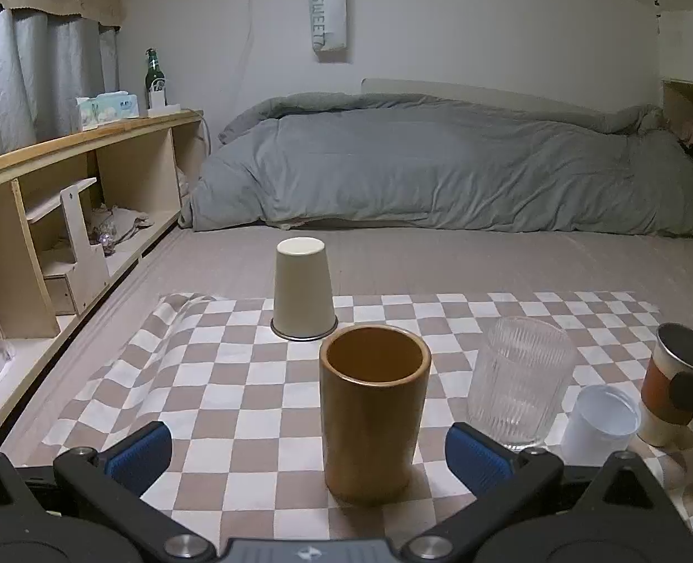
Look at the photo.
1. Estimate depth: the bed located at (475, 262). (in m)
~0.917 m
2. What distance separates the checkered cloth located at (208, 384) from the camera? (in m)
~0.402 m
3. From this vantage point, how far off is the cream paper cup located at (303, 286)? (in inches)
~18.5 in
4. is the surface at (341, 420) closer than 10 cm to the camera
No
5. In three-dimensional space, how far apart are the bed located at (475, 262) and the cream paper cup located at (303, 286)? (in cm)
~56.6 cm
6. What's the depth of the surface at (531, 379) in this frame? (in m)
~0.239 m
